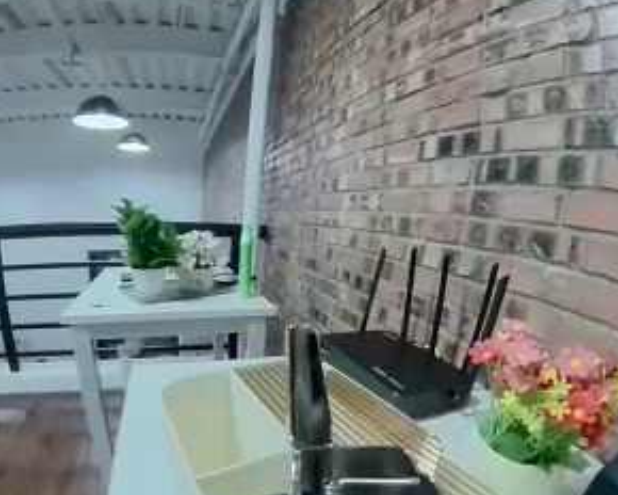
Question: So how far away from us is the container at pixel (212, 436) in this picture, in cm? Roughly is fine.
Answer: 23 cm.

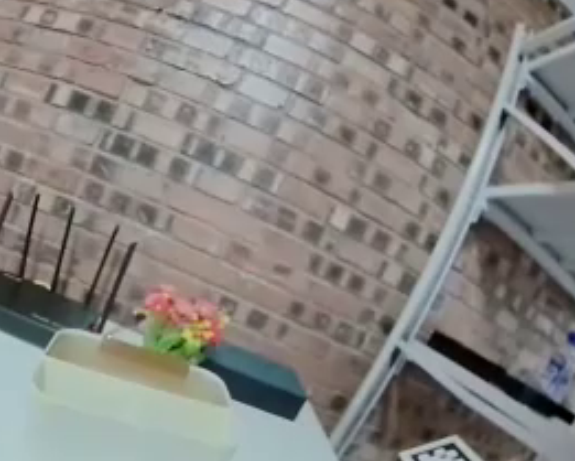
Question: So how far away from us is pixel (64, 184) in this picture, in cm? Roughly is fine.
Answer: 66 cm.

